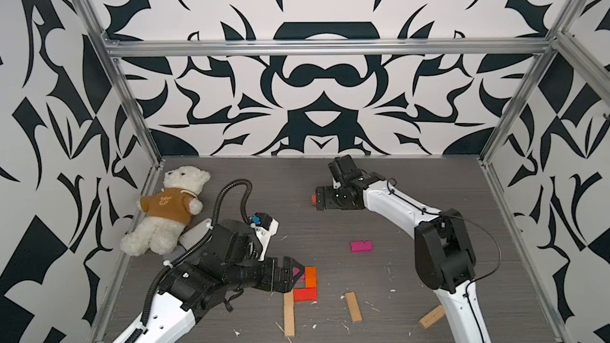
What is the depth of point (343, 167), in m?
0.85
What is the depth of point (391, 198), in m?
0.72
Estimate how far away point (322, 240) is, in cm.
101.8
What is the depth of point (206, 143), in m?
1.23
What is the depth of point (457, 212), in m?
0.64
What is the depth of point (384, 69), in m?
1.02
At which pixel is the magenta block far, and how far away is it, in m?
(356, 246), 1.000 m
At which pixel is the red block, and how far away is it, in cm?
(308, 294), 91.3 cm
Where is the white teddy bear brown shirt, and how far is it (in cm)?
(168, 211), 99.6 cm
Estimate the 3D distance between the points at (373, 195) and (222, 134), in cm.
65.3
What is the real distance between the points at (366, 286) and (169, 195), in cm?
61.2
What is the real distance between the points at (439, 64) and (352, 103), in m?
0.27
